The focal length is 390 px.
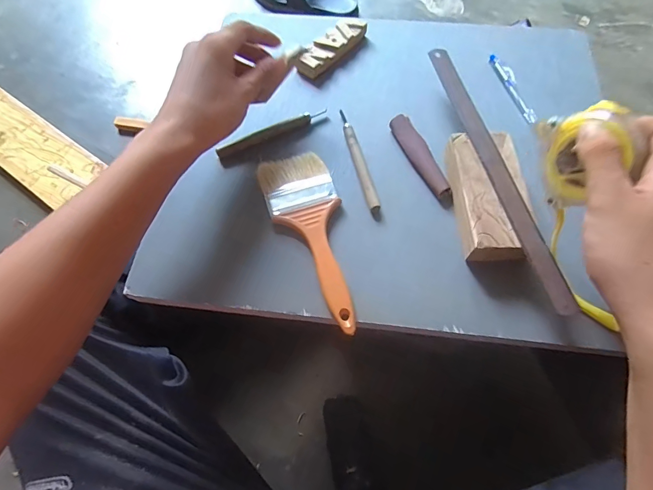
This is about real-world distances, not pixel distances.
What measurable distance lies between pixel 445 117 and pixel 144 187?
318 mm

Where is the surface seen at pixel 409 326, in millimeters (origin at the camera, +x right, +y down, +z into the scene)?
(70, 68, 329)

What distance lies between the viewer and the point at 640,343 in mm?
214

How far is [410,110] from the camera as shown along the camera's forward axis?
447 millimetres

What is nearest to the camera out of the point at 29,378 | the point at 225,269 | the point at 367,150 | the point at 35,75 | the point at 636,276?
the point at 636,276

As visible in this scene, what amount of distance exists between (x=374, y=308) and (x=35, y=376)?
245 millimetres

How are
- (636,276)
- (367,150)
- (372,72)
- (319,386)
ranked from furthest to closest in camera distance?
(319,386)
(372,72)
(367,150)
(636,276)

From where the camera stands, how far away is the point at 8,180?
2.340ft

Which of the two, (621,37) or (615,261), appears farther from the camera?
(621,37)

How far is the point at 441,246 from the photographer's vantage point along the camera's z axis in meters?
0.364

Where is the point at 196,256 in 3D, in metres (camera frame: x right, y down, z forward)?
(-0.124, 0.011, 0.371)

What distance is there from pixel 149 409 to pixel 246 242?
21.0 cm

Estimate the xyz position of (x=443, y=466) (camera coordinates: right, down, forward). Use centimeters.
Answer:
(15.0, 28.3, 49.9)

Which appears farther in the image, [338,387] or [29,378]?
[338,387]

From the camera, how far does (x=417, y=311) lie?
0.337 meters

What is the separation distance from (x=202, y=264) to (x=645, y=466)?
0.345m

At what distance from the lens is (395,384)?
547 millimetres

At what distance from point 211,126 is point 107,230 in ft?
0.388

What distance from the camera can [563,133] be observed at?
0.290 m

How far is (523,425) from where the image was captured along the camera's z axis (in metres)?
0.470

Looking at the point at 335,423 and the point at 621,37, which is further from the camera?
the point at 621,37

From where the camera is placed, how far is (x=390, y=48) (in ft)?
1.613

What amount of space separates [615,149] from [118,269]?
0.348m
